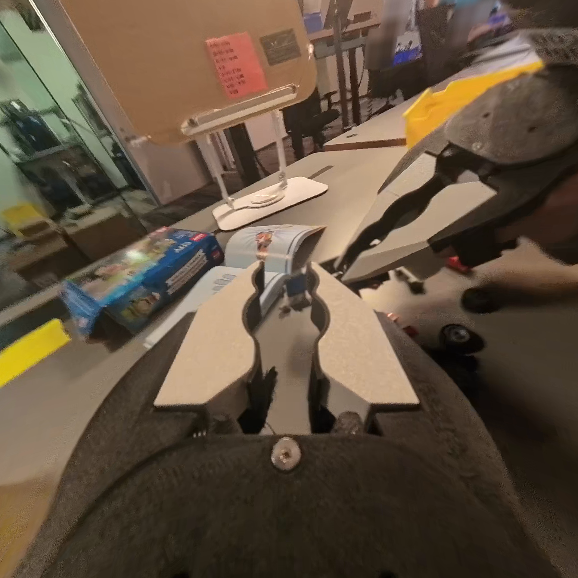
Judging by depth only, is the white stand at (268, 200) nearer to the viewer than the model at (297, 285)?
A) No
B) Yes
A)

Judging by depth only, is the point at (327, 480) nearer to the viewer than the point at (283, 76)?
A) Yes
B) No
A)

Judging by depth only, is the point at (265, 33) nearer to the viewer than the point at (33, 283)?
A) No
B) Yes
B)

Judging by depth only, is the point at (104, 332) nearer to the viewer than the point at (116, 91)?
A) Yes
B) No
A)

